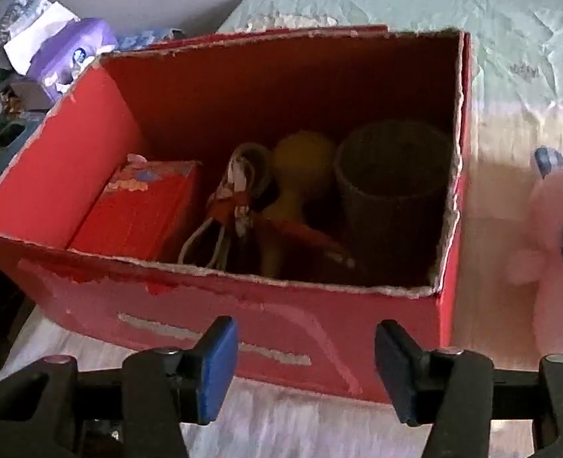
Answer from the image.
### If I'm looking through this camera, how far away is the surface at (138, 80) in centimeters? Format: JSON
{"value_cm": 37.8}

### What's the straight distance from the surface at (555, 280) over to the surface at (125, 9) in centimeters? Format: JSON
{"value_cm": 74.0}

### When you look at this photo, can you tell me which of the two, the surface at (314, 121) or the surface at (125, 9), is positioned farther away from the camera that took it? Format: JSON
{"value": "surface at (125, 9)"}

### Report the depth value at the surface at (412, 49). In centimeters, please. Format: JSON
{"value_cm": 27.9}

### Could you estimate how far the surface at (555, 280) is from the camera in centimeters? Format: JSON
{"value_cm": 24.3}

